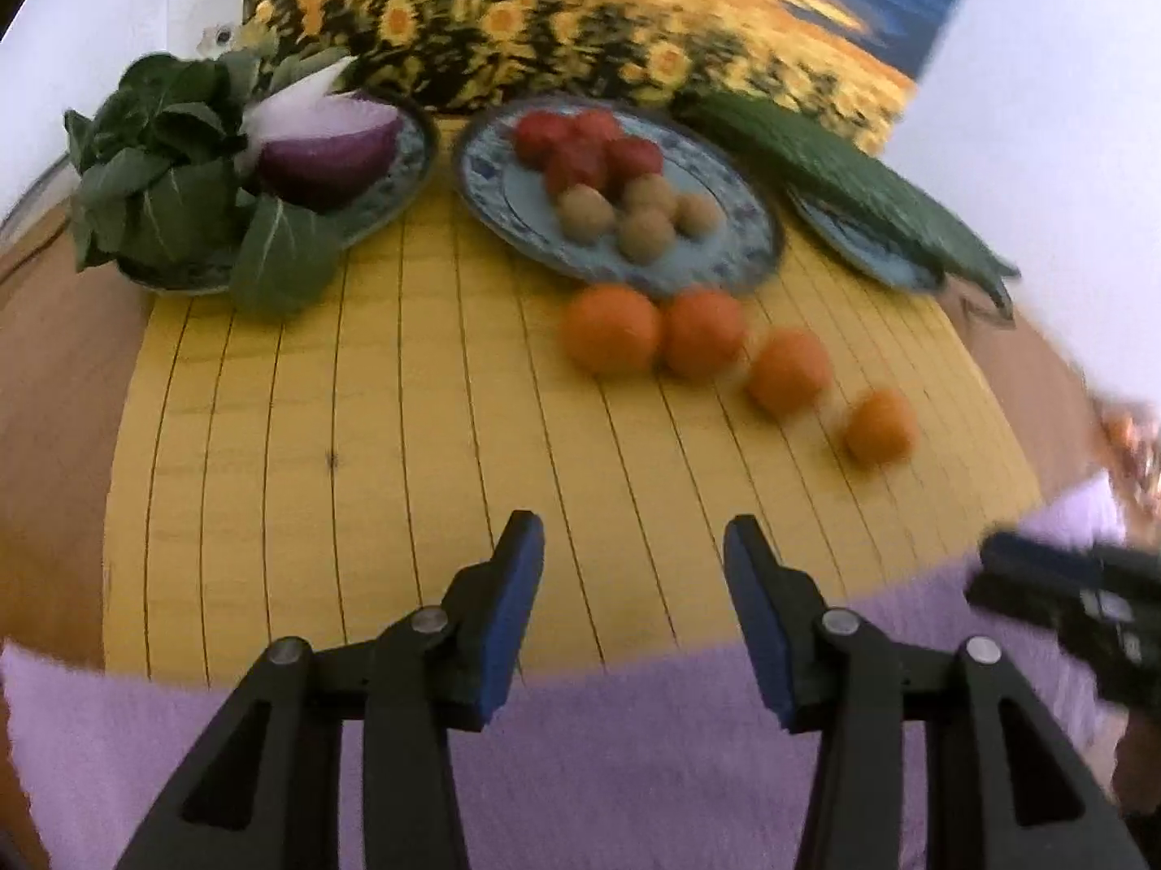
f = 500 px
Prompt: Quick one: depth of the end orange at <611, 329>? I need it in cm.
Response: About 16.4 cm

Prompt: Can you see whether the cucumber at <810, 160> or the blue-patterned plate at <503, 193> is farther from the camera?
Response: The cucumber

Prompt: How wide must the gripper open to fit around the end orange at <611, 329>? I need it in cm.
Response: About 3.5 cm

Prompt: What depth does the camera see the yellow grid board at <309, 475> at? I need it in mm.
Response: About 130 mm

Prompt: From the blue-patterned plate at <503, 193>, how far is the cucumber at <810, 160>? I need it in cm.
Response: About 18.7 cm

